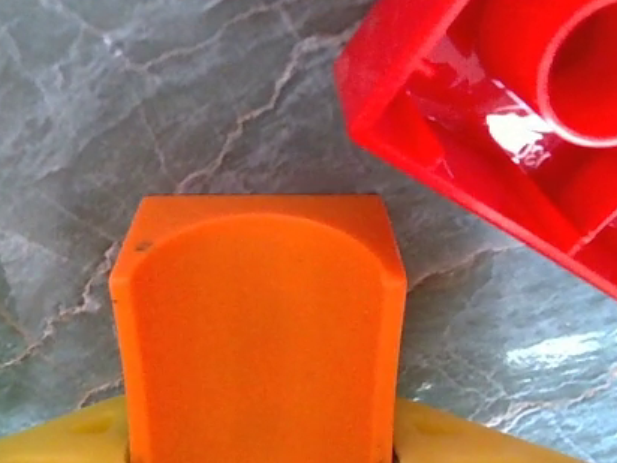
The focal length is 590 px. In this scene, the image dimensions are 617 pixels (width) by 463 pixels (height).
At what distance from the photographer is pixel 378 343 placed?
0.067 m

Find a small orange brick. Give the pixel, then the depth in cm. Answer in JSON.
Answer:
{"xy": [259, 355], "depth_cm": 7.6}

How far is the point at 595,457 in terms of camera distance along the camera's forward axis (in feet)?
0.348

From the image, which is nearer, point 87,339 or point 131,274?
point 131,274

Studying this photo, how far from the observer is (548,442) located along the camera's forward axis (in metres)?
0.104

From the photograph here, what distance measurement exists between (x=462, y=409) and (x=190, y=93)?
6.7 centimetres

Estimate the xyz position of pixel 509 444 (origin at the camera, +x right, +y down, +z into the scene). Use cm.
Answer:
(2.5, 2.6, 7.6)

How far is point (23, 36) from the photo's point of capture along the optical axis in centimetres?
6.5

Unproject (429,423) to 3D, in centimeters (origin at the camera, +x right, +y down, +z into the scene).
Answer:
(1.6, 2.6, 8.2)

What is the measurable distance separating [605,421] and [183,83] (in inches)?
3.40

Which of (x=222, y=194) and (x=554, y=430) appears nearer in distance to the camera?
(x=222, y=194)

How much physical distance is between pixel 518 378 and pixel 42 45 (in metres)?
0.084

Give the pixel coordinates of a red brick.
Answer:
(562, 71)

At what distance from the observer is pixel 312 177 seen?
7.6 centimetres

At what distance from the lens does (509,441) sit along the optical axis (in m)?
0.077

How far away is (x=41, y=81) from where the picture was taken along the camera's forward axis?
6.8 centimetres

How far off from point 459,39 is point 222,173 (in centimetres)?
3.2

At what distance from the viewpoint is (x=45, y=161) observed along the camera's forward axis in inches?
2.88
